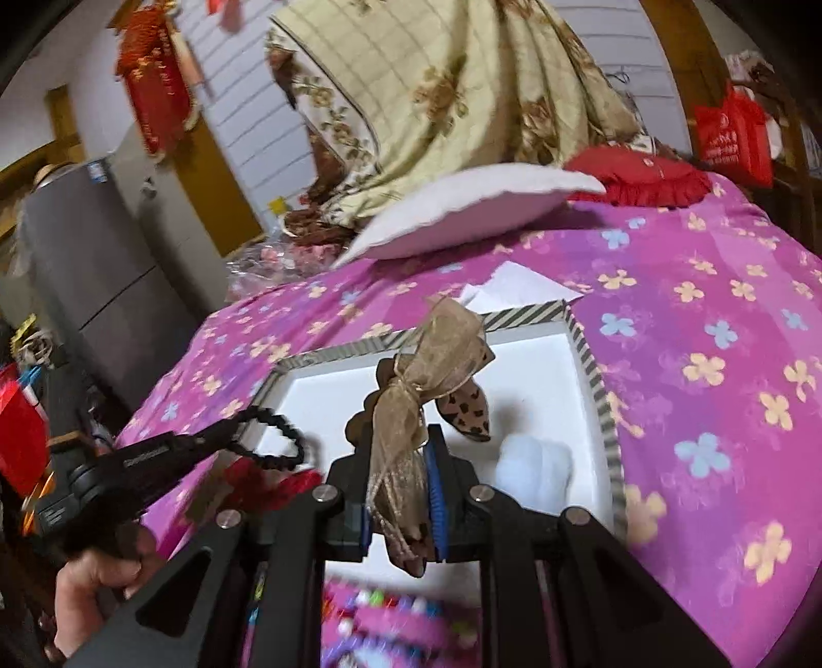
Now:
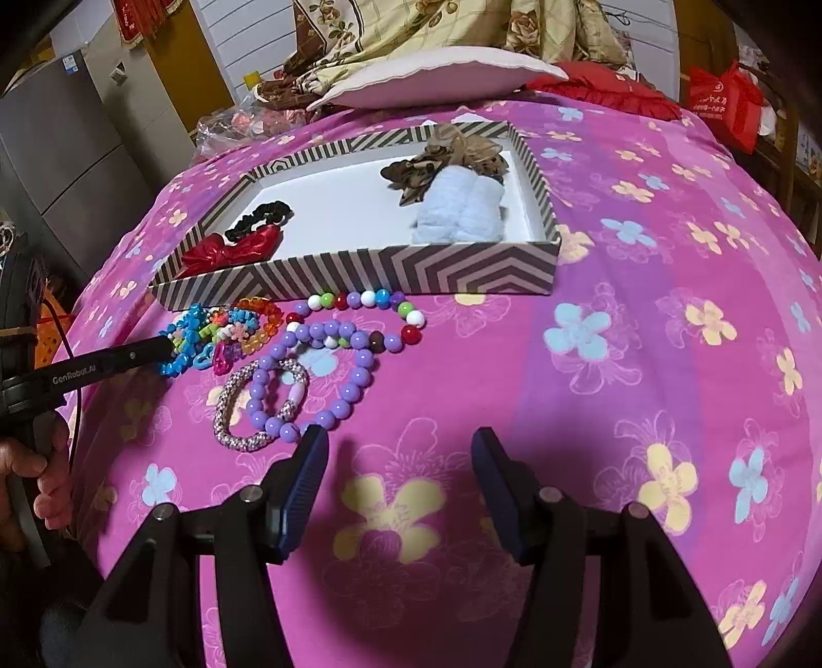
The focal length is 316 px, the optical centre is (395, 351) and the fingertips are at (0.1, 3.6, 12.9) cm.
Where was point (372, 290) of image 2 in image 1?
[425, 598]
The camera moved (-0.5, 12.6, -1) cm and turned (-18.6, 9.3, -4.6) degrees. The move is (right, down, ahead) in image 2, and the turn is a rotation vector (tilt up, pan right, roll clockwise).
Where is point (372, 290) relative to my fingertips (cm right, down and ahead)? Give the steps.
Match in image 1: (425, 598)
Lens distortion: too large to triangulate
Estimated depth ≈ 18.6 cm
Right of the camera = (x - centre x) × depth / focal length = (372 - 395) × 18.6 / 316 = -1.4 cm
Down from the camera = (y - centre y) × depth / focal length = (290 - 351) × 18.6 / 316 = -3.6 cm
From the fingertips = (right, down, depth) - fingertips = (-1.4, -3.6, 18.6) - (0.1, 3.6, 12.9) = (-1.5, -7.2, 5.7) cm
Between the fingers? no
